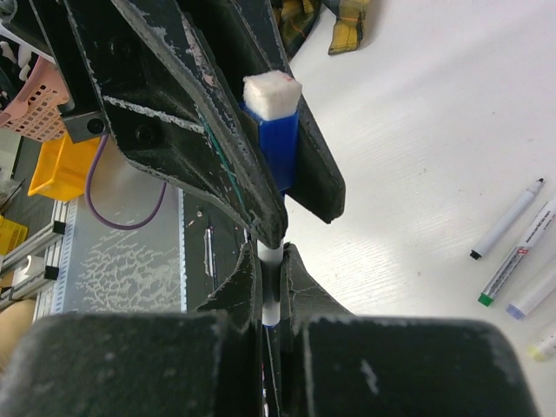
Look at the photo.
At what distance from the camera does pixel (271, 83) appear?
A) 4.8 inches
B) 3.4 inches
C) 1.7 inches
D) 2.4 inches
B
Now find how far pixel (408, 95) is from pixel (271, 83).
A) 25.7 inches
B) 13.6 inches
B
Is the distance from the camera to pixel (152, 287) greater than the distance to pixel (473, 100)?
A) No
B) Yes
B
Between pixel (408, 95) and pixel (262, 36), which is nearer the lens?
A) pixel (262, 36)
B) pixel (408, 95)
A
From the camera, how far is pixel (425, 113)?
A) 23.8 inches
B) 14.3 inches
B
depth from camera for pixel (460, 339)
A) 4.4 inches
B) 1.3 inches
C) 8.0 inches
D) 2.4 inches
B
